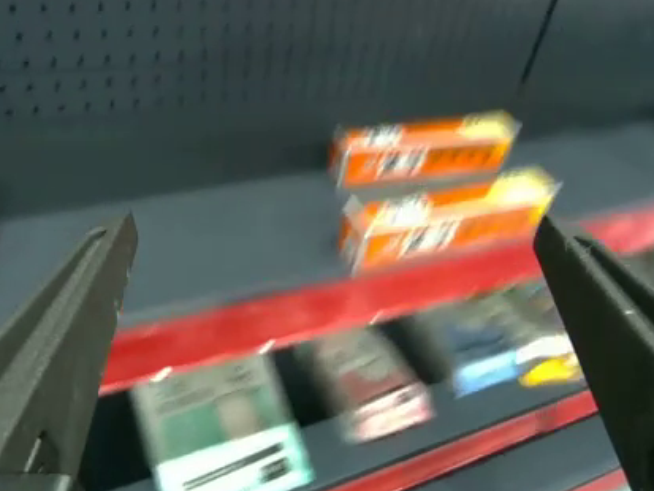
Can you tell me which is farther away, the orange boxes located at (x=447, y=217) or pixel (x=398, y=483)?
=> Pixel (x=398, y=483).
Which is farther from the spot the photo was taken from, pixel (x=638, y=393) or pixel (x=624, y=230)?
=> Pixel (x=624, y=230).
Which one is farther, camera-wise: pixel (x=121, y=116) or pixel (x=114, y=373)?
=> Pixel (x=121, y=116).
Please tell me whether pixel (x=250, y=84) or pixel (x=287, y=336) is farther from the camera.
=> Pixel (x=250, y=84).
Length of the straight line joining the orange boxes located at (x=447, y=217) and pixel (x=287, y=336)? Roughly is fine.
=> Roughly 0.16 m.
